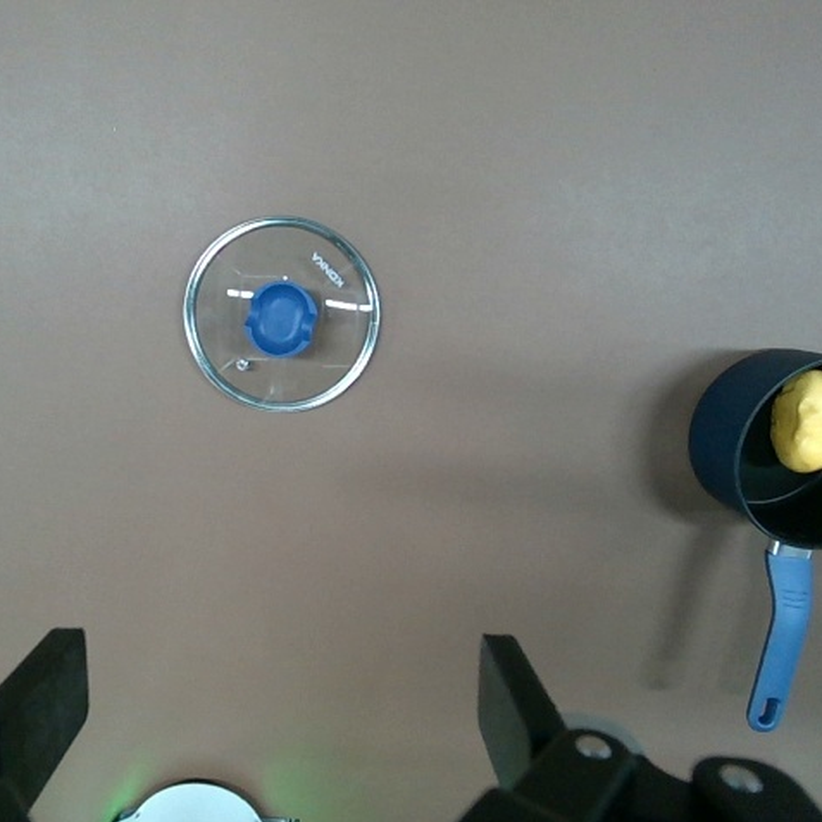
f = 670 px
Operator: Is the lid at pixel x=283, y=314 small enough across to fit a 40 centimetres opening?
Robot: yes
Operator: What's the range from the camera to the lid at pixel x=283, y=314? Report lengths in cm.
Robot: 53.7 centimetres
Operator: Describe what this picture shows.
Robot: A clear glass lid with a blue knob lies on a plain greyish-brown surface, with a dark blue pan holding a yellow lumpy object at the right and black gripper fingers along the bottom edge.
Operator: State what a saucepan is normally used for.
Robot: It is normally used for cooking or heating food and liquids on a stove.
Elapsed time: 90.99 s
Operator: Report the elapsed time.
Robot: 90.99 s
